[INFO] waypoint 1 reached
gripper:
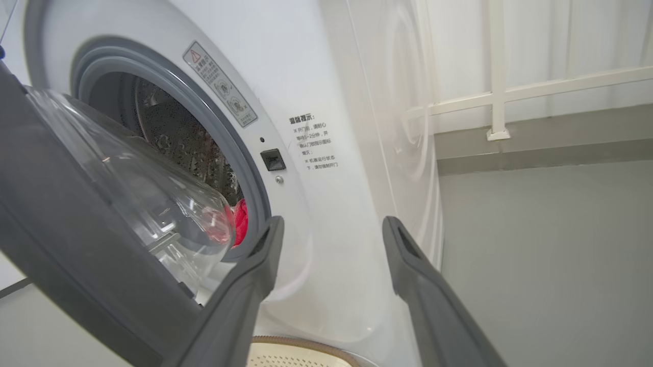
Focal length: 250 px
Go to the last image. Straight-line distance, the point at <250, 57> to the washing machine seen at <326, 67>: 5.9 cm.
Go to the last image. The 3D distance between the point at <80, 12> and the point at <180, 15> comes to 15.6 cm.
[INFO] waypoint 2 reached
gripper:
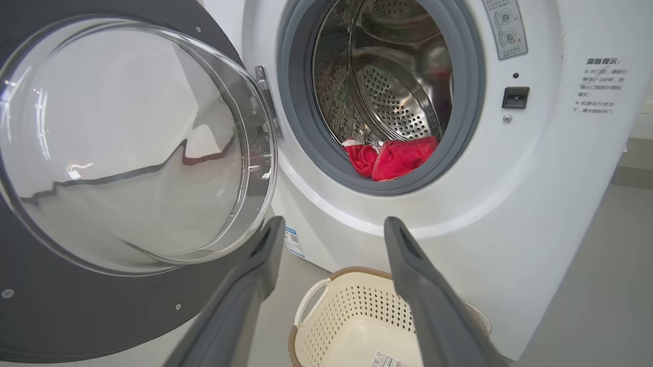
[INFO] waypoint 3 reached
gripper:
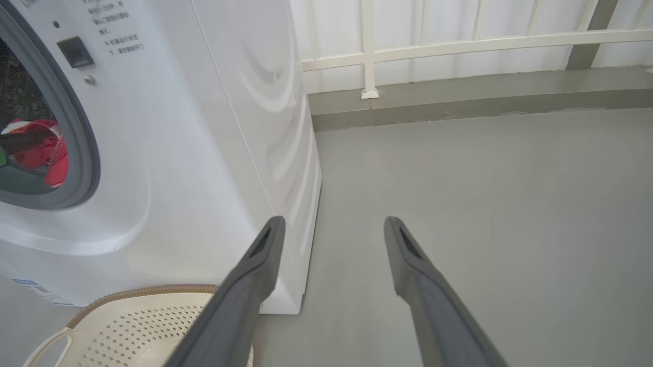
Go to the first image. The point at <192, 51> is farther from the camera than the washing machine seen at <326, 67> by 5.5 cm.
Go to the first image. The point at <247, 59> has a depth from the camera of 18.2 cm.
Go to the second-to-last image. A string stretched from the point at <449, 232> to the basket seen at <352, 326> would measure 33.7 cm.
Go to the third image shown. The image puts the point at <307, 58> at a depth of 111.5 cm.
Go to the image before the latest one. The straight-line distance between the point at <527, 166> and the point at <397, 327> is 42.3 cm.
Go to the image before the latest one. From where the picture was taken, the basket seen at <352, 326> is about 57.8 cm away.
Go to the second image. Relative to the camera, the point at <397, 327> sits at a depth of 54.8 cm.
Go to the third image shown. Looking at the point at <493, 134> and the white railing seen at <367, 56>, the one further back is the white railing seen at <367, 56>.
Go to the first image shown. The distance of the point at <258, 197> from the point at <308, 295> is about 15.4 cm.
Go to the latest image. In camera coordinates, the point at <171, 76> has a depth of 18.8 cm.
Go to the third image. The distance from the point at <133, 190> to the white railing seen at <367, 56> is 101.5 cm.
